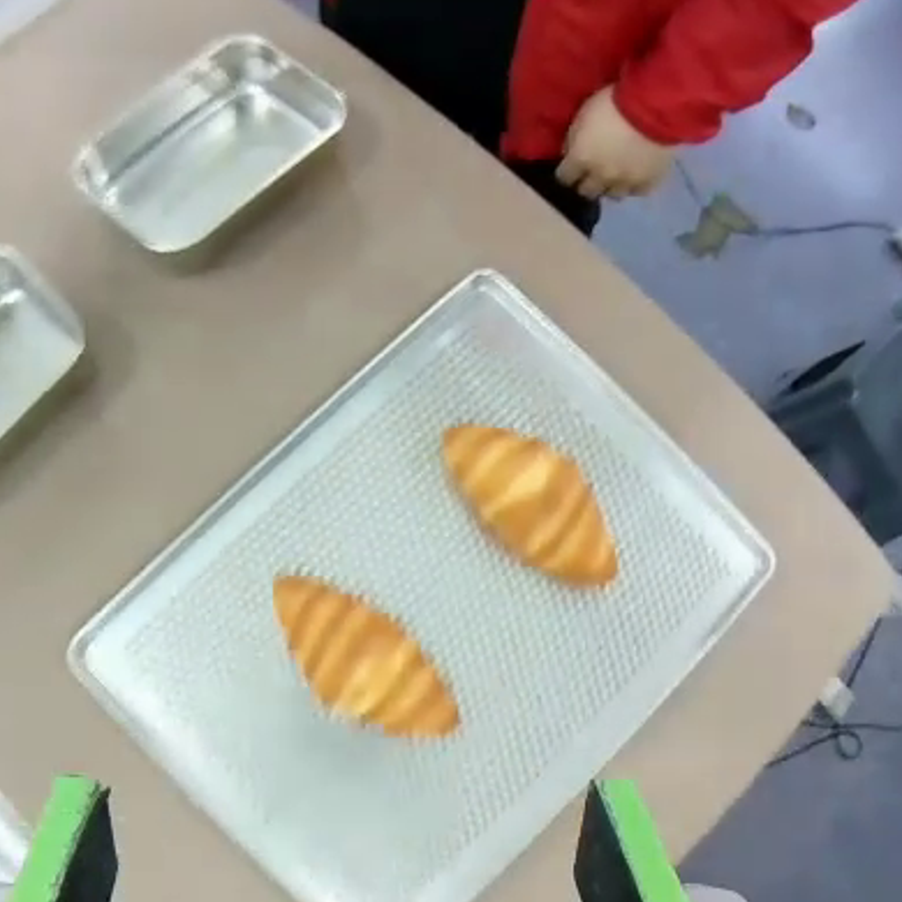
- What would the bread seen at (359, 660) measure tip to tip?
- Best guess, 14.1 centimetres.
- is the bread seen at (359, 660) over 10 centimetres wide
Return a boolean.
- false
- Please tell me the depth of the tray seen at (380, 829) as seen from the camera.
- Close to 53.7 centimetres.
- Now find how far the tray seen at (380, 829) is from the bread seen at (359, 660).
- Around 12.3 centimetres, point to point.
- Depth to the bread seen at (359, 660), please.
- Estimated at 50.5 centimetres.
